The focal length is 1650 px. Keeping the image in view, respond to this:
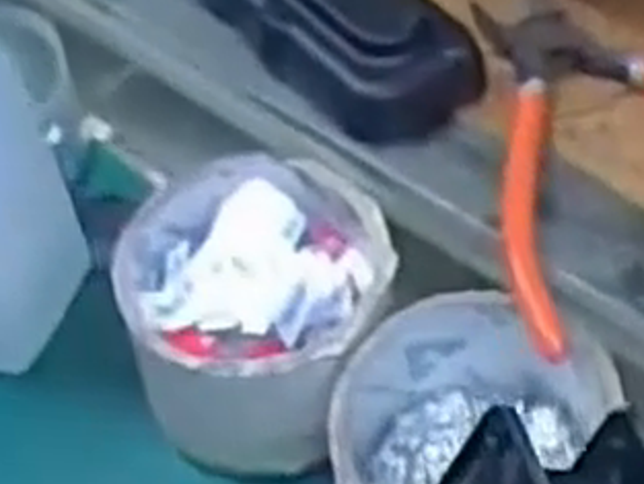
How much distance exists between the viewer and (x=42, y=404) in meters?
0.532

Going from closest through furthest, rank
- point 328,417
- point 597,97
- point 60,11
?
point 328,417 < point 597,97 < point 60,11

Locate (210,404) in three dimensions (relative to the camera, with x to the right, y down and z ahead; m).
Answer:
(-0.031, 0.046, 0.477)

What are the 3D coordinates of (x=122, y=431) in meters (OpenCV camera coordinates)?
(-0.062, 0.060, 0.529)

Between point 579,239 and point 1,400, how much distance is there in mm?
191

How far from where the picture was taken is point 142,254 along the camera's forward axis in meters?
0.510

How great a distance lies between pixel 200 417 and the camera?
1.589ft

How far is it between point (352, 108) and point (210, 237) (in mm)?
60

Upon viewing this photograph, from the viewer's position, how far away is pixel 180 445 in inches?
19.68

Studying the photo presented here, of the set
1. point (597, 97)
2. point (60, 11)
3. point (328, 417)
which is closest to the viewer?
point (328, 417)

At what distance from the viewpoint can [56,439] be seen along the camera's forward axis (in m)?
0.527

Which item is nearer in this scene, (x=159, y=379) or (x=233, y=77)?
(x=159, y=379)

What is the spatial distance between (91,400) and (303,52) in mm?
129

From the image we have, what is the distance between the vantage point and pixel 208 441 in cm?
49.1

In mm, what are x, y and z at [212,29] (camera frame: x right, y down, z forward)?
(-36, -71, 555)

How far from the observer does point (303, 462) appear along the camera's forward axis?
49.2 centimetres

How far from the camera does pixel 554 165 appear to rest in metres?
0.503

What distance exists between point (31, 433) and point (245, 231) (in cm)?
9.5

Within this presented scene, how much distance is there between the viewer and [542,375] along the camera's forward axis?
1.587ft

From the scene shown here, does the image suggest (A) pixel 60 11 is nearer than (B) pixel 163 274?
No

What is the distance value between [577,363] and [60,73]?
220 mm

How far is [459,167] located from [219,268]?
0.266ft
